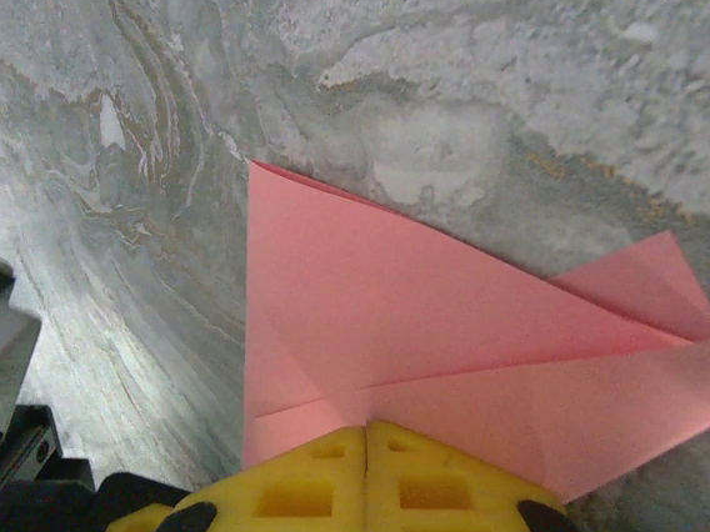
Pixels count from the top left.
range the point at (335, 523) to the wings at (460, 326) = 0.032 metres
distance camera to the point at (455, 105) = 0.069 metres
closer one (the point at (154, 239), the point at (406, 139)) = The point at (406, 139)
depth at the wings at (460, 326) = 0.074 metres
the point at (183, 121) camera depth = 0.127 metres
range delta the point at (73, 507) minus the point at (571, 375) = 0.052 metres
